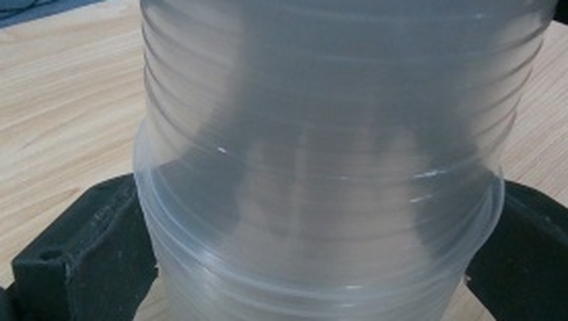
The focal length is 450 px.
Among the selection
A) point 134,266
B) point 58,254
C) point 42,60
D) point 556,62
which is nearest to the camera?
point 58,254

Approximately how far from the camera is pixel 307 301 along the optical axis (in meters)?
0.07

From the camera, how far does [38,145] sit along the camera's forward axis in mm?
231

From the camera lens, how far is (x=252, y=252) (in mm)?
66

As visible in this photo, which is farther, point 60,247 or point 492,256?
point 492,256

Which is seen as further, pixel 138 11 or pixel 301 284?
pixel 138 11

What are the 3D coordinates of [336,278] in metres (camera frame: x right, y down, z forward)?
(0.008, 0.018, 0.066)

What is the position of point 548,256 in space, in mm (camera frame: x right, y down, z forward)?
(46, 17, 78)

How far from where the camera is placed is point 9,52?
0.30 m

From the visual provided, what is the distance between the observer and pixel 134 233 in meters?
0.09

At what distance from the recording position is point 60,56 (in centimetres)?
30.0

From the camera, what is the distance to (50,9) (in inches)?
67.27

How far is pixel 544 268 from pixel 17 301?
0.09m

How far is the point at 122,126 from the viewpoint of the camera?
24.8 cm

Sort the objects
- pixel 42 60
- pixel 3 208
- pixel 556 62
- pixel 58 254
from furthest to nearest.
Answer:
pixel 556 62 > pixel 42 60 > pixel 3 208 > pixel 58 254

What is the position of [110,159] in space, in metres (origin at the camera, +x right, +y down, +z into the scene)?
(-0.089, 0.000, 0.227)

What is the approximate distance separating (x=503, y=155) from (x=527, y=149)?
0.02 meters

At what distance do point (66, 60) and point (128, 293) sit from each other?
258 mm

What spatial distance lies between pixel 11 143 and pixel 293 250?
0.731ft

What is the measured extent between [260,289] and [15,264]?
3.6cm

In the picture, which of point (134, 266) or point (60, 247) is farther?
point (134, 266)

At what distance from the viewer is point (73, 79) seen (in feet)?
0.92
